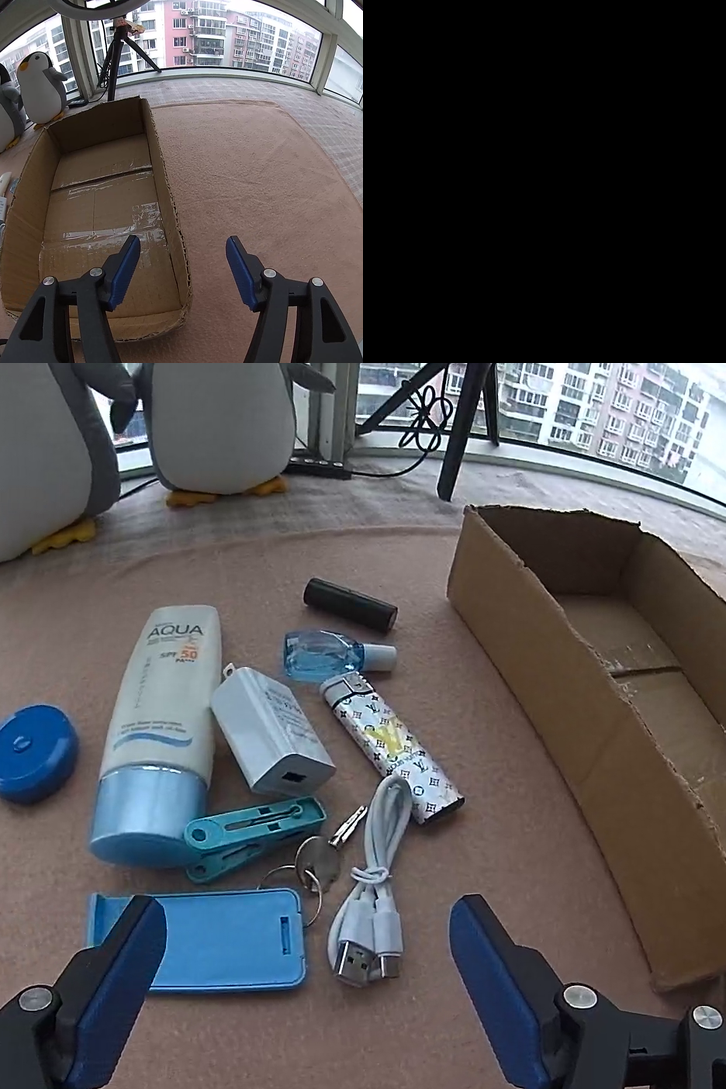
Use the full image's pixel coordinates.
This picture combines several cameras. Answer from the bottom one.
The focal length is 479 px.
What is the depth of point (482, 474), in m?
0.42
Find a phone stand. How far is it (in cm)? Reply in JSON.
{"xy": [226, 940], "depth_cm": 15.5}
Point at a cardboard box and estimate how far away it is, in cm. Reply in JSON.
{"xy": [535, 664], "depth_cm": 19.6}
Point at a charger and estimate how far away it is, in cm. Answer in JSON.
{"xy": [270, 739], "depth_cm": 16.6}
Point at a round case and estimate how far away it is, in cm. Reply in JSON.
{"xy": [30, 754], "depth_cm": 18.3}
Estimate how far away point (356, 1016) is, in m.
0.15
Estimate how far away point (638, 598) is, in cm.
27.0
